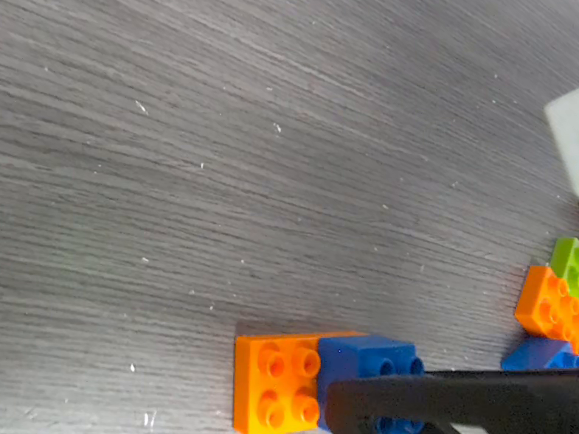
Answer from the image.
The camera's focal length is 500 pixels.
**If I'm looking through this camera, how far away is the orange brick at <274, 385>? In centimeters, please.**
Depth: 18.6cm.

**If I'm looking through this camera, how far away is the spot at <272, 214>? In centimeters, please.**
The depth is 20.5cm.

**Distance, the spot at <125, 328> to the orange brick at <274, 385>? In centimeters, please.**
I get 5.9cm.

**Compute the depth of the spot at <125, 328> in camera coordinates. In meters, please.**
Somewhere near 0.158m.

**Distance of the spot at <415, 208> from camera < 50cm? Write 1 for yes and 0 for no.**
1

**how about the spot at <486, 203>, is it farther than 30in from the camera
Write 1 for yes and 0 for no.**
0

